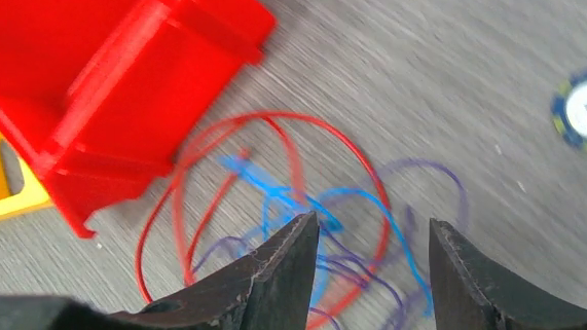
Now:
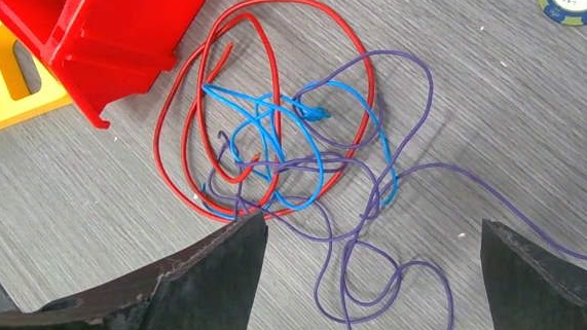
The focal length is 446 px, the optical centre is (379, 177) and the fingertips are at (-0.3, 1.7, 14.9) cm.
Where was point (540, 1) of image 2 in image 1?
[557, 126]
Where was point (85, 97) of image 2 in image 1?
[71, 203]
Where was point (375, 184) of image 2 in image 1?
[399, 307]
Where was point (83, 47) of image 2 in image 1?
[79, 160]
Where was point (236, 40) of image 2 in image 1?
[239, 148]
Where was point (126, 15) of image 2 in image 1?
[128, 126]
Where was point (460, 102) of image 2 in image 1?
[476, 223]
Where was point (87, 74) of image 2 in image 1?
[78, 182]
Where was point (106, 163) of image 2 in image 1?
[85, 272]
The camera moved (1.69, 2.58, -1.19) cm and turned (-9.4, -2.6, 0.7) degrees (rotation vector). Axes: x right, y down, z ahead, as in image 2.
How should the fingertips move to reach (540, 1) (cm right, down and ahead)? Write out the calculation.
Same point in image 1: (557, 126)
Lens distortion: small
With the camera's turn undone = (557, 126) rotated by (9.4, 2.6, -0.7) degrees = (586, 45)
Disparity in x = 586 - 540 = 46 px
Pixels from centre = 586 - 379 = 207 px
Depth = (focal length * move right - pixels from centre * move ahead) / disparity = (446 * 1.69 - 207 * (-1.19)) / 46 = (753.74 - (-246.33)) / 46 = 1000.07 / 46 = 21.7 cm
Right of the camera = (x - centre x) * depth / focal length = (540 - 379) * 21.7 / 446 = 7.8 cm
Down from the camera = (y - centre y) * depth / focal length = (1 - 177) * 21.7 / 446 = -8.6 cm
From the fingertips = (right, down, depth) - fingertips = (7.8, -8.6, 21.7) - (-0.3, 1.7, 14.9) = (8.1, -10.3, 6.8) cm
Would closing now pinch that exact spot? no
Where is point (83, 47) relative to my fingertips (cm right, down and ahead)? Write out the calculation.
Same point in image 1: (79, 160)
Lens distortion: small
With the camera's turn undone = (79, 160) rotated by (9.4, 2.6, -0.7) degrees = (102, 91)
Disparity in y = 91 - 47 = 44 px
Pixels from centre = 91 - 177 = -86 px
Depth = (focal length * move down - pixels from centre * move ahead) / disparity = (446 * 2.58 - (-86) * (-1.19)) / 44 = (1150.68 - 102.34) / 44 = 1048.34 / 44 = 23.8 cm
Right of the camera: about -16.0 cm
Down from the camera: about -7.0 cm
From the fingertips = (right, down, depth) - fingertips = (-16.0, -7.0, 23.8) - (-0.3, 1.7, 14.9) = (-15.7, -8.7, 8.9) cm
Would closing now pinch that exact spot? no
